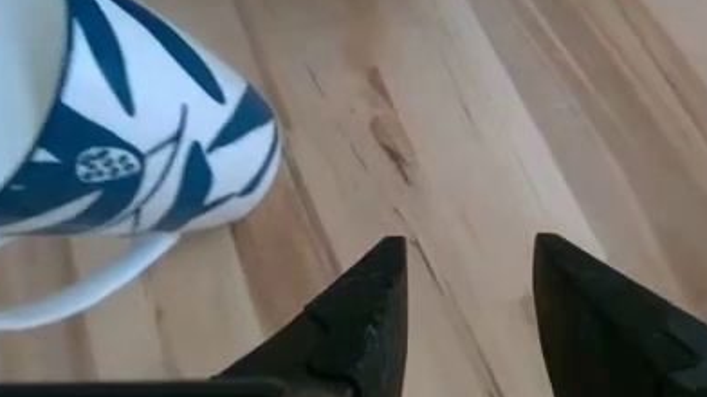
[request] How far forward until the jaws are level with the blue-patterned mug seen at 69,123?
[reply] Looks like 45 mm.
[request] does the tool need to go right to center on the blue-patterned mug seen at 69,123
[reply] no
